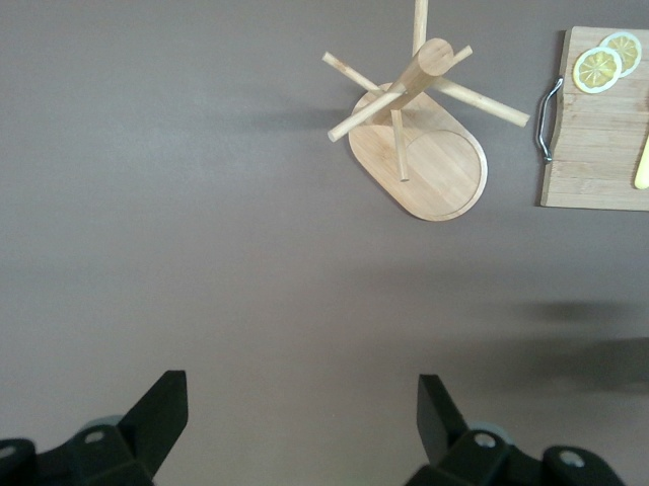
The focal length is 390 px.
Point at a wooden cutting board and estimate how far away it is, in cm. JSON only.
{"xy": [600, 129], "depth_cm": 54.0}
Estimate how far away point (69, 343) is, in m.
0.61
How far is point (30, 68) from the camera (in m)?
0.53
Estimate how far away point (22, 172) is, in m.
0.56
